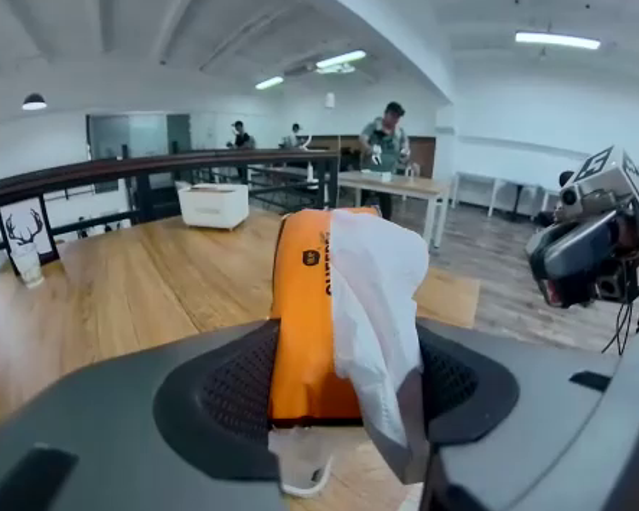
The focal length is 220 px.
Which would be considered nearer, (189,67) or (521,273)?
(521,273)

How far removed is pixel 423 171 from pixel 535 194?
2411 millimetres

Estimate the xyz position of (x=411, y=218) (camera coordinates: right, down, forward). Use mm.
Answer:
(1536, -579, 3409)

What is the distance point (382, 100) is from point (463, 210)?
310.9 cm

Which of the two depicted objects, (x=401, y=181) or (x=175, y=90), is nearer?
(x=401, y=181)

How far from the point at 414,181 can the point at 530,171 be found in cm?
310.8

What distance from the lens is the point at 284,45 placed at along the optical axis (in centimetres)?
353.3

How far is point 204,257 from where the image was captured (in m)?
0.540

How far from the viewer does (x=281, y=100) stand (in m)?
5.470

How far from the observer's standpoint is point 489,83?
256.9 cm

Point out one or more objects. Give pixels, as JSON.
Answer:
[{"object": "orange tissue pack", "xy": [303, 305]}]

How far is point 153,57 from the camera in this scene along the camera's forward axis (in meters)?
3.219

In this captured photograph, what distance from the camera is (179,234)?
65.1 centimetres

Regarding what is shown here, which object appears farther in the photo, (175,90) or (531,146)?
(175,90)

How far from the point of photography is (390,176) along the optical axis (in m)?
1.838

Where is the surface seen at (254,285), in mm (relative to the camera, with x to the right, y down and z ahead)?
(-134, 64, 454)

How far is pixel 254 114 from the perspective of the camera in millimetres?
5680

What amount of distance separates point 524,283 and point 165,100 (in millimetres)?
8034
